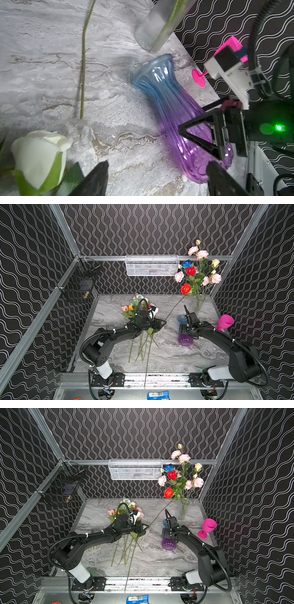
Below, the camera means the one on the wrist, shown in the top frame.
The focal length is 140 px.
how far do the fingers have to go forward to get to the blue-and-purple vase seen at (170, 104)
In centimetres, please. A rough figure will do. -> 18cm from the fingertips.
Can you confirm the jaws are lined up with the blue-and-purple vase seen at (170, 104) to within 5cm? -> No.
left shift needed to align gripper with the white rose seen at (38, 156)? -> Yes.
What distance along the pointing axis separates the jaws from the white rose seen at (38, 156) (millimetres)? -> That'd be 38mm.
